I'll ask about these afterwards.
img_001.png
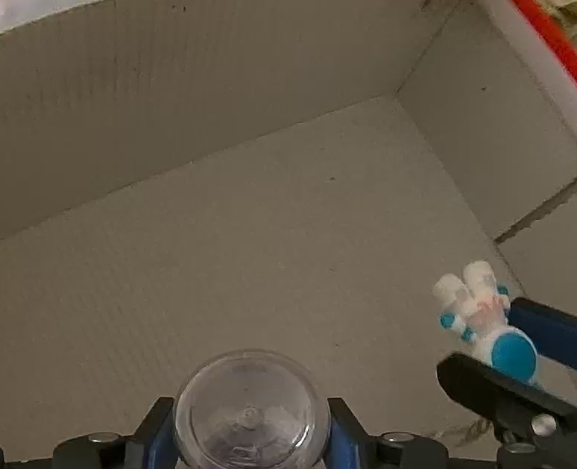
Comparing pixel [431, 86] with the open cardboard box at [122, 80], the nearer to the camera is the open cardboard box at [122, 80].
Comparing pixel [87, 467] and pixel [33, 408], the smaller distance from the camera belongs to pixel [87, 467].
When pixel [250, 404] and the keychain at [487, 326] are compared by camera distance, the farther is the keychain at [487, 326].
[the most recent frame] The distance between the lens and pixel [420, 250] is 26.5 cm.
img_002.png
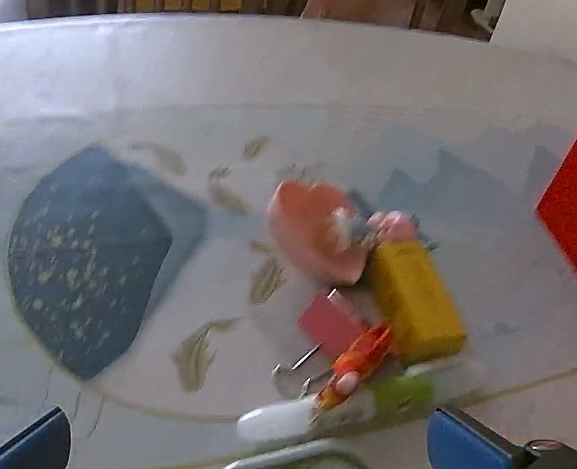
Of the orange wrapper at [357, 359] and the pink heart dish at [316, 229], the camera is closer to the orange wrapper.
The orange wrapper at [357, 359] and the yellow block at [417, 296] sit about 6.6 cm from each other.
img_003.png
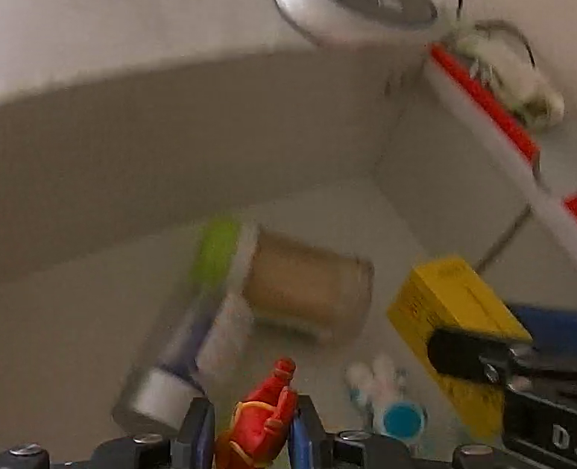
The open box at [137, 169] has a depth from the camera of 25.0 cm.
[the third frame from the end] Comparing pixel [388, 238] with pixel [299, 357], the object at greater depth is pixel [388, 238].
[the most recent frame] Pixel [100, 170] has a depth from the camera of 23.7 cm.
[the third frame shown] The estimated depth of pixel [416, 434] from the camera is 24.0 cm.
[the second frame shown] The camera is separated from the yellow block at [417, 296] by 30.3 cm.
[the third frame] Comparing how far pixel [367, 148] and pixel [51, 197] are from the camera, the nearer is pixel [51, 197].
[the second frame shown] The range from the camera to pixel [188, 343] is 28.9 cm.
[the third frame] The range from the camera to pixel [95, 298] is 25.9 cm.
